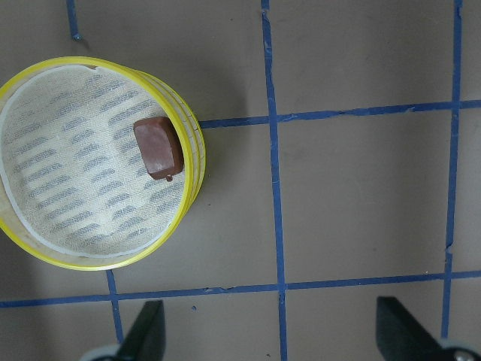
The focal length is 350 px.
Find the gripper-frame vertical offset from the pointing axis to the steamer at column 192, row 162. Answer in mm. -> 54 up
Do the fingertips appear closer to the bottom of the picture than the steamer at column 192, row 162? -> yes
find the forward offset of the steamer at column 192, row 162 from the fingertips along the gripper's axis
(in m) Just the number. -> 0.211
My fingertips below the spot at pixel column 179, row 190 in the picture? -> yes
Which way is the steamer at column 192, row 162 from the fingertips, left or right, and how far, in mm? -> 64 to the left
